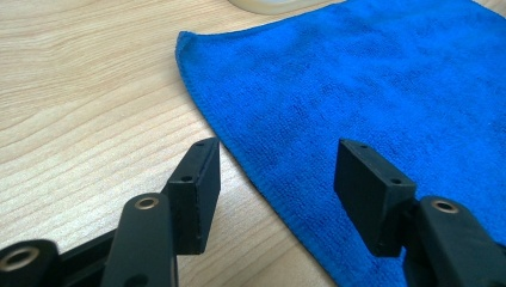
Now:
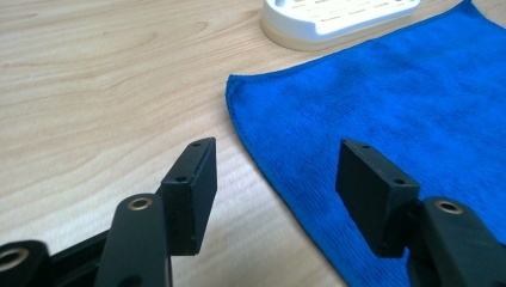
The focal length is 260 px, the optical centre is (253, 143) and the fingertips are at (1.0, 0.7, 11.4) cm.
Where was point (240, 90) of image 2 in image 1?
[193, 48]
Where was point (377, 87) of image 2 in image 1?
[335, 49]
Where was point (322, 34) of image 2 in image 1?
out of view
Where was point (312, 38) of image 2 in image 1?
[273, 1]
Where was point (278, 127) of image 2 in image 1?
[232, 86]
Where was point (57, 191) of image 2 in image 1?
out of view
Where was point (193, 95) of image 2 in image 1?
[145, 55]
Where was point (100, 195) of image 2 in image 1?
[36, 153]
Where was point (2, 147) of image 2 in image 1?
out of view
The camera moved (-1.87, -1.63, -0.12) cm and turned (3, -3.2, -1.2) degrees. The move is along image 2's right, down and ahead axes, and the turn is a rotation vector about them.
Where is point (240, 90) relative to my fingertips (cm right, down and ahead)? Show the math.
Match in image 1: (193, 48)
Lens distortion: small
Without the rotation = (193, 48) rotated by (-3, 3.2, 1.2) degrees = (211, 63)
Shift in x = 211 - 240 = -29 px
Pixels from centre = 211 - 253 = -42 px
Depth = (focal length · move right - pixels from centre · move ahead) / shift = (260 · (-1.87) - (-42) · (-0.12)) / (-29) = (-486.2 - 5.04) / (-29) = -491.24 / (-29) = 16.9 cm
Right of the camera = (x - centre x) · depth / focal length = (240 - 253) · 16.9 / 260 = -0.8 cm
Down from the camera = (y - centre y) · depth / focal length = (90 - 143) · 16.9 / 260 = -3.4 cm
Offset = (right, down, depth) - fingertips = (-0.8, -3.4, 16.9) - (1.0, 0.7, 11.4) = (-1.8, -4.1, 5.5) cm
Between the fingers? no
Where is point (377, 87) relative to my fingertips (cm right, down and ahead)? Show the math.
Match in image 1: (335, 49)
Lens distortion: small
Without the rotation = (335, 49) rotated by (-3, 3.2, 1.2) degrees = (352, 64)
Shift in x = 352 - 377 = -25 px
Pixels from centre = 352 - 253 = 99 px
Depth = (focal length · move right - pixels from centre · move ahead) / shift = (260 · (-1.87) - 99 · (-0.12)) / (-25) = (-486.2 - (-11.88)) / (-25) = -474.32 / (-25) = 19.0 cm
Right of the camera = (x - centre x) · depth / focal length = (377 - 253) · 19.0 / 260 = 9.1 cm
Down from the camera = (y - centre y) · depth / focal length = (87 - 143) · 19.0 / 260 = -4.1 cm
Offset = (right, down, depth) - fingertips = (9.1, -4.1, 19.0) - (1.0, 0.7, 11.4) = (8.1, -4.8, 7.6) cm
Between the fingers? no
